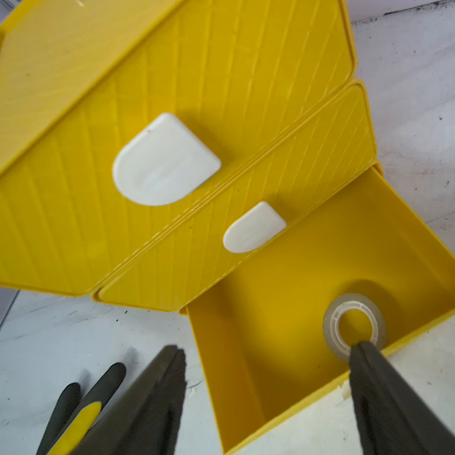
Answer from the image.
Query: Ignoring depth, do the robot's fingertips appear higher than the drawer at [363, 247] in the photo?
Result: No.
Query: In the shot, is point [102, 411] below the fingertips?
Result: Yes.
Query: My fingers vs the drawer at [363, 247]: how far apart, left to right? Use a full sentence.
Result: Lining my fingers up with the drawer at [363, 247] takes a sideways move of 8.5 centimetres to the right.
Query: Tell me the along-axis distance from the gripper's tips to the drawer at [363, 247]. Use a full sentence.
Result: Looking down the gripper's axis, the fingertips are behind the drawer at [363, 247] by 14.2 centimetres.
